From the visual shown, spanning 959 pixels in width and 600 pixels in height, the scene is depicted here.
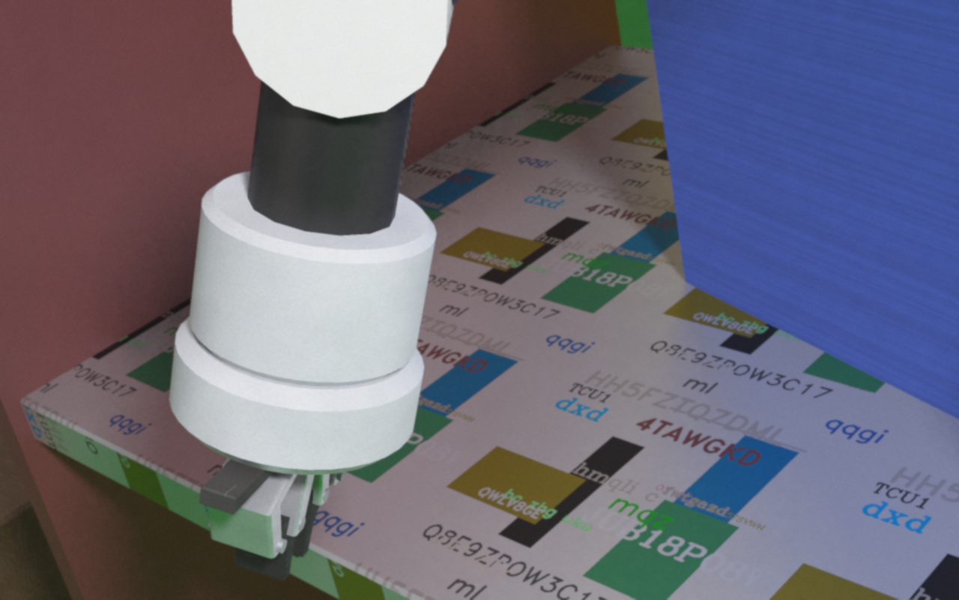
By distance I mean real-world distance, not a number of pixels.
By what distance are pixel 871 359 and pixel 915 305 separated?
0.174ft

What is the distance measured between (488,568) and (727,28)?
0.28 meters

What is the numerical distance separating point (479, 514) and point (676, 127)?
24.1cm

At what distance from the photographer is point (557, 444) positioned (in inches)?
28.60

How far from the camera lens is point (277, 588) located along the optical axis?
41.65 inches

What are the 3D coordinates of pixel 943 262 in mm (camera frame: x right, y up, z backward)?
(206, 16, -647)

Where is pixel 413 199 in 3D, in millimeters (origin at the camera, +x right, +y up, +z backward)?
(-45, 70, -1012)

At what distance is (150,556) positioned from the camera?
967 mm

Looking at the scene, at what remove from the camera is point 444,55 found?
1.07 meters

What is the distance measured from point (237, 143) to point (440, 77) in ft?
0.61

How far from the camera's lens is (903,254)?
0.67 meters

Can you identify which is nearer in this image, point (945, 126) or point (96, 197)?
point (945, 126)

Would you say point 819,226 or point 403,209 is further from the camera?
point 819,226

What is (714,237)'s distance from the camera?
2.615 ft

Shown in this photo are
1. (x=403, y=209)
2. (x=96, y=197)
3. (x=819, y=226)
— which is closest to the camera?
(x=403, y=209)

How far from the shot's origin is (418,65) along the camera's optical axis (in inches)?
15.58

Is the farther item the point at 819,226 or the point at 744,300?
the point at 744,300

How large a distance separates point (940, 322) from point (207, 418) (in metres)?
0.37

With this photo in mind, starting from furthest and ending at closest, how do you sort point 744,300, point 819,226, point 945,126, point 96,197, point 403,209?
point 96,197
point 744,300
point 819,226
point 945,126
point 403,209

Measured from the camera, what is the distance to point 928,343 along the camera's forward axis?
679mm

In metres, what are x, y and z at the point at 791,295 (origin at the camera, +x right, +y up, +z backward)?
(0.162, 0.003, -0.757)

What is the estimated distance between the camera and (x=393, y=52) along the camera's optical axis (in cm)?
39.4

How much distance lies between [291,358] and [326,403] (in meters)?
0.02
